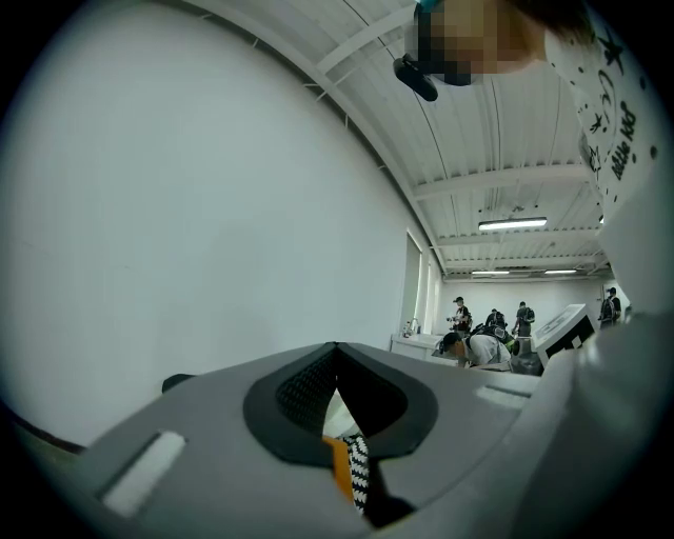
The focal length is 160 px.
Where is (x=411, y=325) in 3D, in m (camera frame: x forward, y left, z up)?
(1.739, -0.887, -0.730)

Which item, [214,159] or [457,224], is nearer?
[214,159]

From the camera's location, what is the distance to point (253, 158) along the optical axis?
65.6cm

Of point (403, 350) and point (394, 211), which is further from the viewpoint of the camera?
point (394, 211)

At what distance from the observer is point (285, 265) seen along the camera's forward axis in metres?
0.801

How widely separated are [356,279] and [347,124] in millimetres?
1446

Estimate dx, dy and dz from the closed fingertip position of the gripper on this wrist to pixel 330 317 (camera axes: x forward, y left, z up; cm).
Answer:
(90.9, 5.8, -29.2)

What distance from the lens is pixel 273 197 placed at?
0.751m

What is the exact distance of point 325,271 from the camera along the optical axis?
3.319 feet

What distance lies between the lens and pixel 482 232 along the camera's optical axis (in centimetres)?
257.4

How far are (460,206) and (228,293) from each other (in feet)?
10.286

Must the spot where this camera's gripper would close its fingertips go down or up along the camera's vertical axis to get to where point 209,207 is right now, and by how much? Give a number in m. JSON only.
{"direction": "up", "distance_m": 0.291}

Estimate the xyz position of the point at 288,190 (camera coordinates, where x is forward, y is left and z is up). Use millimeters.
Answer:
(819, 279, 426)

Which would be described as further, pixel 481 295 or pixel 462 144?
pixel 481 295

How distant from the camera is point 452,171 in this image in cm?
157.9

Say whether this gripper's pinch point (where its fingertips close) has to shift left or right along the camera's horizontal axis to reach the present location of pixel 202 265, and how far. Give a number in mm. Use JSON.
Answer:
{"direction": "left", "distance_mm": 538}

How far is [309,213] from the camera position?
928mm

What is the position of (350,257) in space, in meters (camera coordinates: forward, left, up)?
(1.201, -0.096, 0.062)

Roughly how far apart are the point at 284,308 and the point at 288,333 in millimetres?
136

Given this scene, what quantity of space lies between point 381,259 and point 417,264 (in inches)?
80.21

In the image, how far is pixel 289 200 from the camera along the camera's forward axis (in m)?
0.822

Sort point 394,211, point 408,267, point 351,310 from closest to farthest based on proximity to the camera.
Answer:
point 351,310
point 394,211
point 408,267

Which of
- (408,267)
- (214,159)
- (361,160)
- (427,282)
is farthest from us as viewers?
(427,282)

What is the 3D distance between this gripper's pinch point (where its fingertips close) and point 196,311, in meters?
0.679

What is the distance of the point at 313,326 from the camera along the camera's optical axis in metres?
0.914

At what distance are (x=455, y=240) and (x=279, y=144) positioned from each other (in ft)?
12.347

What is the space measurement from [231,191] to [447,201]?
2792 mm
